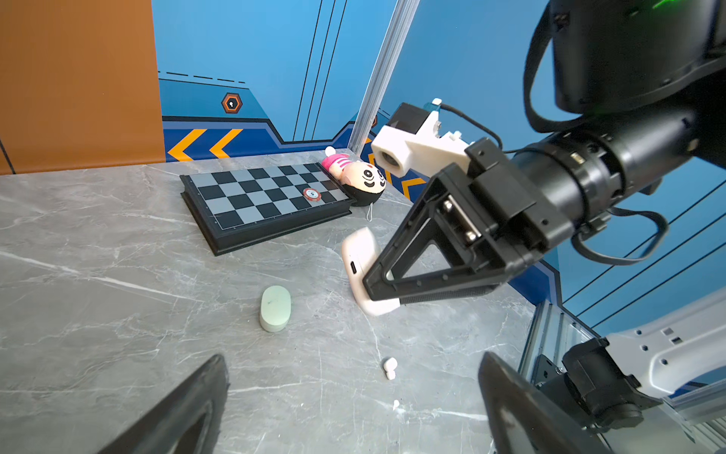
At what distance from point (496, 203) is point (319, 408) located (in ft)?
0.998

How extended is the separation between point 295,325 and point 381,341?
0.137 meters

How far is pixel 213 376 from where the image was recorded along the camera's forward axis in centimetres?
8.3

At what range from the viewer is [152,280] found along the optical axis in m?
0.343

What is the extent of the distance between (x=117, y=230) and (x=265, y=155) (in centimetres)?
36.7

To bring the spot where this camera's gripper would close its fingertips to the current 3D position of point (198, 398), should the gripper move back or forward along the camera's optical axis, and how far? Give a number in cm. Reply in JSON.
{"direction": "back", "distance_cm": 1.9}

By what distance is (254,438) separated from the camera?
268 millimetres

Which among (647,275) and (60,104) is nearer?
(60,104)

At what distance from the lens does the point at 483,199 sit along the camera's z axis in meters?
0.138

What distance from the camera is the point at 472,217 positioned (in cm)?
13.9

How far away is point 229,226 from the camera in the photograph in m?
0.410

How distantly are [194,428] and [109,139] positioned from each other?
22.84 inches

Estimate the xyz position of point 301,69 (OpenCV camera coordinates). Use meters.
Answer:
(-0.131, -0.359, 0.642)

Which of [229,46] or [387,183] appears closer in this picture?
[229,46]

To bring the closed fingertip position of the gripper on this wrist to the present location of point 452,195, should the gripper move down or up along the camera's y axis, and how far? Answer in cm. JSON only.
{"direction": "up", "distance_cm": 6.5}

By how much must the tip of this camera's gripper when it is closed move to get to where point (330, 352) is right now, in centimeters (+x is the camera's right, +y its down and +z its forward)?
(-3.2, 12.1, 26.7)

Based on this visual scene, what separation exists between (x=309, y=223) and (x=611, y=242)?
66.1 centimetres

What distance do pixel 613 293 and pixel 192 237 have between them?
87.6cm

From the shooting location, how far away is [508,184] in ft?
0.428

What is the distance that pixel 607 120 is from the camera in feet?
0.477

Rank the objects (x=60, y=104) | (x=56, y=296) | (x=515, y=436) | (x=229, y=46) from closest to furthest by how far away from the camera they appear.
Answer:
(x=515, y=436)
(x=56, y=296)
(x=60, y=104)
(x=229, y=46)

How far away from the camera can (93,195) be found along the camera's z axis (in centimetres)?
40.5

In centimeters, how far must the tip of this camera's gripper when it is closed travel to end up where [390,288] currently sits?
6.7

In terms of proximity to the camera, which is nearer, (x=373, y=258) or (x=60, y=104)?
(x=373, y=258)

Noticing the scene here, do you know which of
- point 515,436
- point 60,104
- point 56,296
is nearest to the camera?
point 515,436

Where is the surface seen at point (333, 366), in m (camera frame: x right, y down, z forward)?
(-0.028, 0.184, 0.349)

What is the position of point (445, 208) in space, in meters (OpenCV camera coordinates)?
(0.054, -0.008, 0.151)
